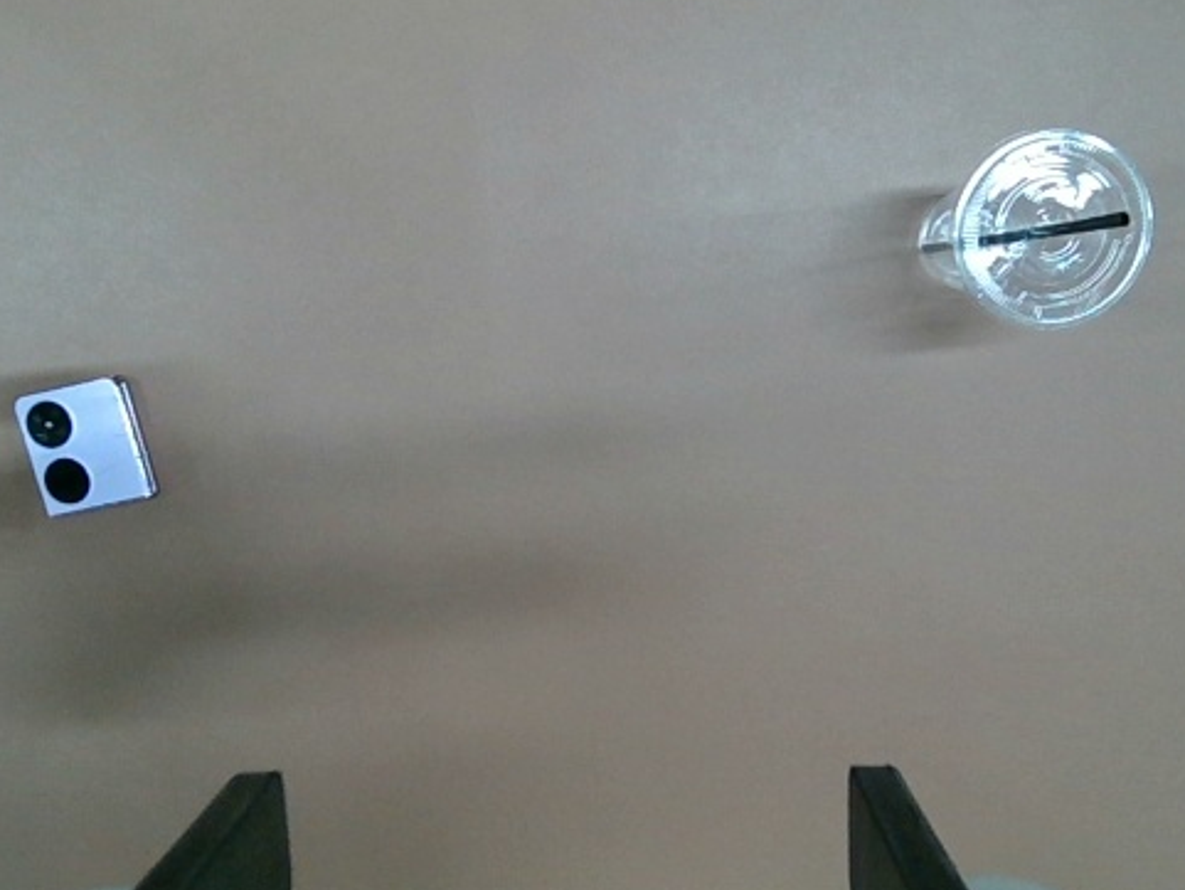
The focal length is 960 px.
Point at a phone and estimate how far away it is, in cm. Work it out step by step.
Location: (84, 445)
Edges: (68, 385), (102, 509)
Span in pixels = sqrt((102 - 68)^2 + (509 - 385)^2) = 129 px
Physical span ≈ 8.6 cm
Distance from the camera = focal length * physical span / span in pixels = 960 * 8.6 / 129 = 64.0 cm
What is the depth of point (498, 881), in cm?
70.2
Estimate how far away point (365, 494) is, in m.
0.656
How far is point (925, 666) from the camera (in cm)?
66.0
